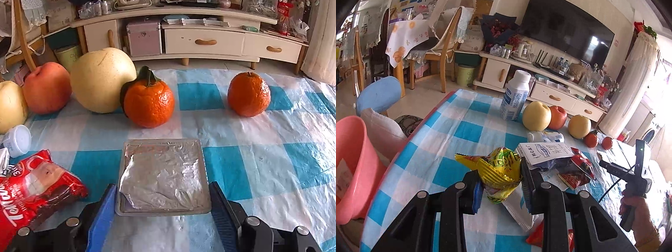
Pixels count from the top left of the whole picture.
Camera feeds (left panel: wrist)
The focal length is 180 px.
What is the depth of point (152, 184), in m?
0.12
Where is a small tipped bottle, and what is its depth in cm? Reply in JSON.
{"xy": [16, 139], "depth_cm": 15.6}
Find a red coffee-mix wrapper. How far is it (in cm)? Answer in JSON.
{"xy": [25, 193], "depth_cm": 11.3}
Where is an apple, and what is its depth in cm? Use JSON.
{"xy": [47, 87], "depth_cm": 19.1}
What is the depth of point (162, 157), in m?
0.13
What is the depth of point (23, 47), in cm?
81.3
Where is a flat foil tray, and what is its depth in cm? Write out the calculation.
Pixel: (163, 175)
Endpoints: (119, 177), (207, 177)
Size in the image = 207 - 119 = 88 px
Physical size ~ 6.1 cm
Distance from the camera = focal length * physical size / size in the image = 180 * 6.1 / 88 = 12.5 cm
